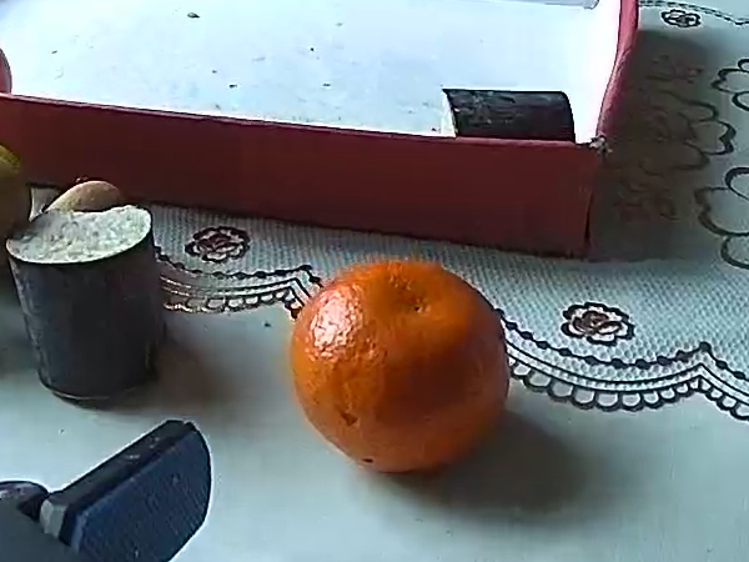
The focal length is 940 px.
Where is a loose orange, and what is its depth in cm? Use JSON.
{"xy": [400, 362], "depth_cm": 16.9}
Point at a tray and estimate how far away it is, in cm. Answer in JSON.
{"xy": [297, 175], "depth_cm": 24.4}
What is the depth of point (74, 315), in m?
0.185
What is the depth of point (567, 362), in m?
0.217
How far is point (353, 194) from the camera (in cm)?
24.6
